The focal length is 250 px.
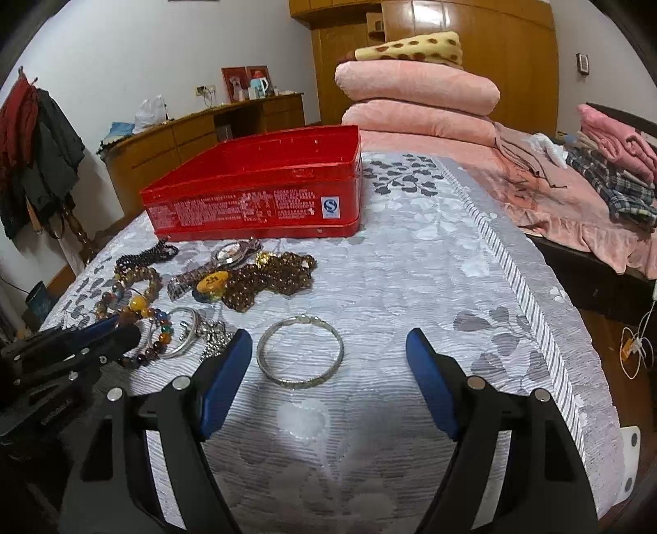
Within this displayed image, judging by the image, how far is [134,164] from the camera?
3.559 ft

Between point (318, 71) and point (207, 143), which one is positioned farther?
point (318, 71)

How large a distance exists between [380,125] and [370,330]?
936mm

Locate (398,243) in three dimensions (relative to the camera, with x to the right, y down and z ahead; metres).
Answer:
(0.059, -0.022, 0.209)

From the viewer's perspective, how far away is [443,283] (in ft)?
0.55

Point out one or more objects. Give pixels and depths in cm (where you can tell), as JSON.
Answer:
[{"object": "silver bangle", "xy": [300, 355]}, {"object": "grey leaf-patterned bedspread", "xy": [431, 255], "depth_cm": 19.4}]

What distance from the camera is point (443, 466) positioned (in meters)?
0.08

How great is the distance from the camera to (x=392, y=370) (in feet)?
0.40

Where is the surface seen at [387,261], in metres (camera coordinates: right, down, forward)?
(0.045, -0.007, 0.193)

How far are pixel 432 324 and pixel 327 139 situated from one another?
33.9 cm

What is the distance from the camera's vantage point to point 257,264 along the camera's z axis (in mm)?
197

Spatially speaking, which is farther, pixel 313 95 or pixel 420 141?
pixel 313 95

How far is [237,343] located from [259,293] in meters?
0.09

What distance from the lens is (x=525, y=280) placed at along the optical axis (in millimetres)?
158

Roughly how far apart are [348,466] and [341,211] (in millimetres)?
183

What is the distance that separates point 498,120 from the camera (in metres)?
2.17

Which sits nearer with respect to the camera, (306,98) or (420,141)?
(420,141)

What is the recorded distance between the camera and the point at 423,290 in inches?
6.50
